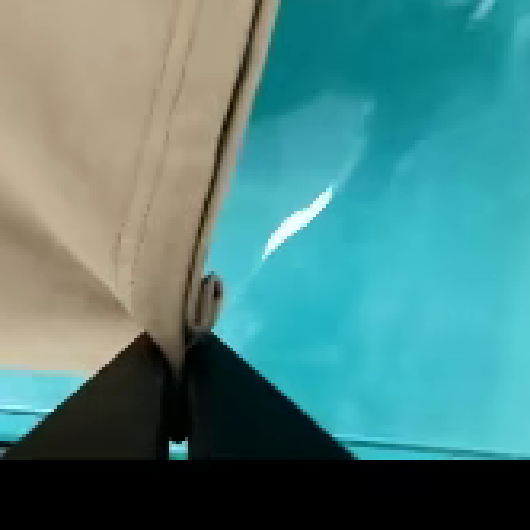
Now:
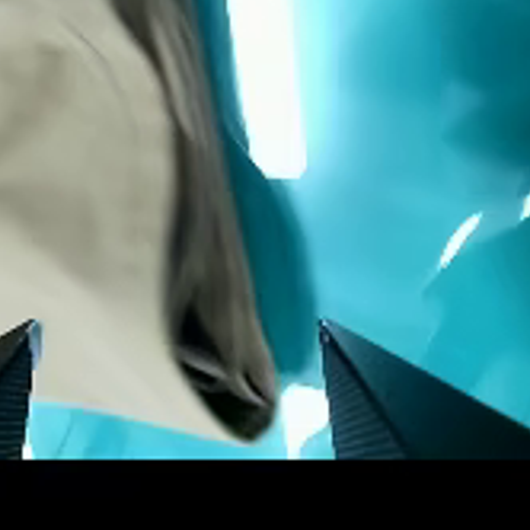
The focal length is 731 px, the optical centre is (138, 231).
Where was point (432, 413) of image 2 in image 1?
on the gripper
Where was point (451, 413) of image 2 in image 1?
on the gripper
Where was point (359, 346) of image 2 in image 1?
on the gripper
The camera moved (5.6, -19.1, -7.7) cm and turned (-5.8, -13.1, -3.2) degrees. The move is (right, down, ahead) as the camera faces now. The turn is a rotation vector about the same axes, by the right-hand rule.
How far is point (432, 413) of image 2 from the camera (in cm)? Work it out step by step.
Same point in image 1: it moves with the camera, so can't triangulate
Depth by eye ≈ 12.2 cm
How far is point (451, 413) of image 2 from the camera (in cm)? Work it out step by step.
Same point in image 1: it moves with the camera, so can't triangulate
Depth by eye ≈ 12.1 cm
